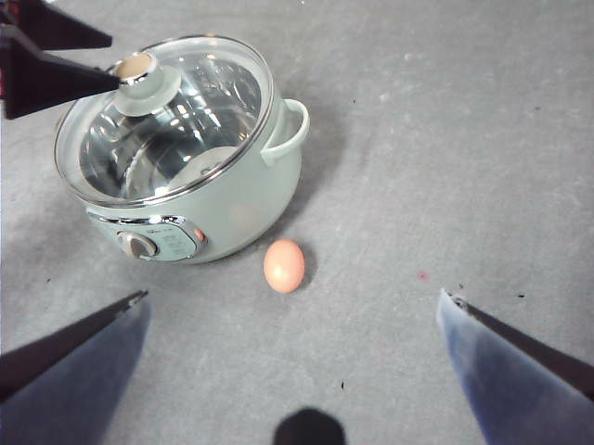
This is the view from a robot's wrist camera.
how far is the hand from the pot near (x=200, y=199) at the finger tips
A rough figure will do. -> Looks like 27 cm.
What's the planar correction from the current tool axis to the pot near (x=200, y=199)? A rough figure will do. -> Move 10 cm to the left and 5 cm down.
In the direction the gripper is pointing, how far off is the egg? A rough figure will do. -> Estimated 26 cm.
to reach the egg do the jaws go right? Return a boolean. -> false
